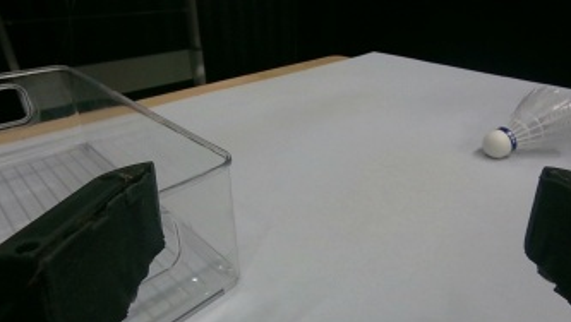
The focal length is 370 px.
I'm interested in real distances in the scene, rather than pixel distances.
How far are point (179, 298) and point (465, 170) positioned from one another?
262 mm

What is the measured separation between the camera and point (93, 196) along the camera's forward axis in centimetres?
7.6

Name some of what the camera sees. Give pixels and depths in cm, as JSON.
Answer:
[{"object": "shuttlecock", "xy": [535, 122], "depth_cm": 33.6}]

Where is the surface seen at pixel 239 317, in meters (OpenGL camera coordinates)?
(-0.024, -0.081, -0.193)

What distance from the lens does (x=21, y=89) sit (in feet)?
1.101

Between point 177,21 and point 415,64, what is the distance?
58.68 inches

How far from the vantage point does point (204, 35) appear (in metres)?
1.924

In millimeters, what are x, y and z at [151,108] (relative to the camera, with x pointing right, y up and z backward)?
(-161, 63, -459)

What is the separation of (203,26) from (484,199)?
6.094ft

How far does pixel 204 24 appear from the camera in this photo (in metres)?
1.903

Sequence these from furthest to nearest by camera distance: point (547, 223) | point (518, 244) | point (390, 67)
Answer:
point (390, 67), point (518, 244), point (547, 223)

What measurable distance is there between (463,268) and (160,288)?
0.173 m

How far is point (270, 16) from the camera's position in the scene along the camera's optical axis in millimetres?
2038

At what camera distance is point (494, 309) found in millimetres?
194

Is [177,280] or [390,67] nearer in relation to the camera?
[177,280]

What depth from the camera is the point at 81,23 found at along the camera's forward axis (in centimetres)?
164.5

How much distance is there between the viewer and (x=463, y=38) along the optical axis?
2.784 ft

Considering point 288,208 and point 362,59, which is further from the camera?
point 362,59
